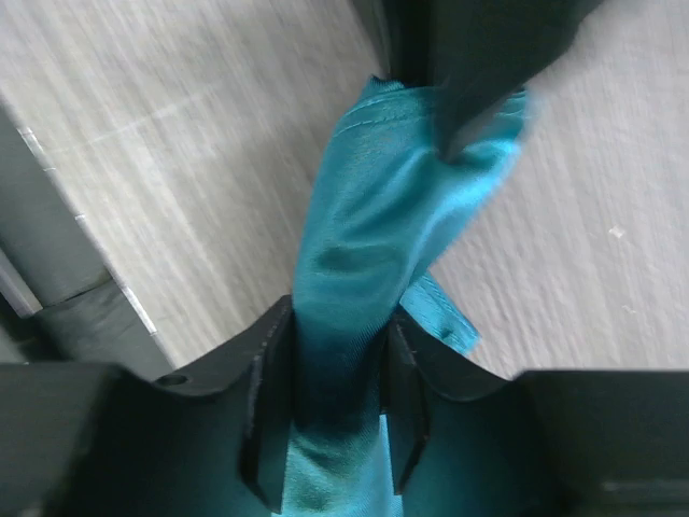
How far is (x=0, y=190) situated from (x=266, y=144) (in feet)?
0.291

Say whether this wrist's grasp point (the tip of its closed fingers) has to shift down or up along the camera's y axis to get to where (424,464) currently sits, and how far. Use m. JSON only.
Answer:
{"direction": "down", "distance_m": 0.018}

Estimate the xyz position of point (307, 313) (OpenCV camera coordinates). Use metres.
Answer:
(-0.011, 0.016, 0.124)

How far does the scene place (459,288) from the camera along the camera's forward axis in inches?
6.26

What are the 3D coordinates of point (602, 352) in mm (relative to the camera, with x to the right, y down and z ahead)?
(108, 40, 176)

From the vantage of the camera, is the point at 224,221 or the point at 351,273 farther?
the point at 224,221

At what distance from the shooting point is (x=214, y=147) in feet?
0.442

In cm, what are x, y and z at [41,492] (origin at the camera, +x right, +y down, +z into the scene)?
(-2.2, 1.7, 3.1)

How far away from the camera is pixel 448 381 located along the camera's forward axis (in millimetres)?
75

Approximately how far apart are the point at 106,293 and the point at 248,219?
0.064 meters

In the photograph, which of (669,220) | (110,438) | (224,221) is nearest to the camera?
(110,438)

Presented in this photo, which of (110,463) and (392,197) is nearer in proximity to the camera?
(110,463)

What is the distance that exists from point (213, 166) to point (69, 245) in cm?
6.1

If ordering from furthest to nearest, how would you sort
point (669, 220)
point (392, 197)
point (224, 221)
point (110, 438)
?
point (669, 220), point (224, 221), point (392, 197), point (110, 438)

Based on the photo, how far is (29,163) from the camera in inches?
5.26

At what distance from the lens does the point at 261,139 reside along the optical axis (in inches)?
5.35

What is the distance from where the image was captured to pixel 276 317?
11.9 centimetres

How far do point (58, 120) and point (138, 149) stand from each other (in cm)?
2.4

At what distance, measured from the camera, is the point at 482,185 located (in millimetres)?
123

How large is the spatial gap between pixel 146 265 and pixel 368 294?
7.7 centimetres

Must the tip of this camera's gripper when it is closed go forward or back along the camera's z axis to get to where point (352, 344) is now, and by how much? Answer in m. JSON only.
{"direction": "back", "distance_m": 0.025}

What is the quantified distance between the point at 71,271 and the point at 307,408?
100 mm

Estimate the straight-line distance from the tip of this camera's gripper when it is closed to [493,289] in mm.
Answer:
61

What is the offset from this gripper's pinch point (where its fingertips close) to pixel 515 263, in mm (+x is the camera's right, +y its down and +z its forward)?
(67, -16, 10)

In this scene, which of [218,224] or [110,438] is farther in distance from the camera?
[218,224]

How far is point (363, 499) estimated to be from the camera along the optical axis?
5.45 inches

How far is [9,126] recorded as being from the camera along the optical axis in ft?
0.421
